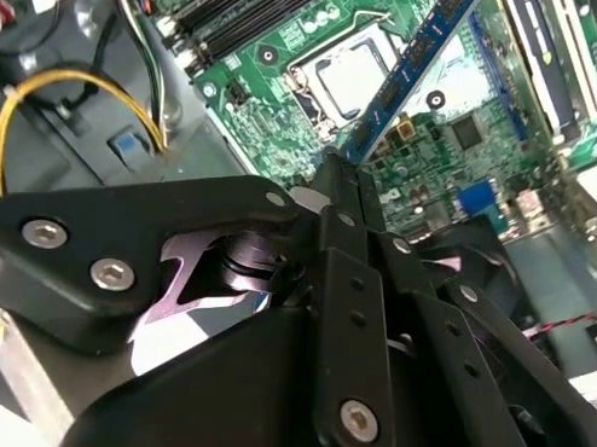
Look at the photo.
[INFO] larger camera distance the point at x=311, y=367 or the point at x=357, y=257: the point at x=357, y=257
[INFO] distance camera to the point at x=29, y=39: 30.0 cm
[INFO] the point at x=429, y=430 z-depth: 7.8 cm
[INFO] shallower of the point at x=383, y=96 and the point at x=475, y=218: the point at x=383, y=96
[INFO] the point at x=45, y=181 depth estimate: 30.5 cm
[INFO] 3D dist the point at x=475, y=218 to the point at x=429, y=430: 21.5 cm
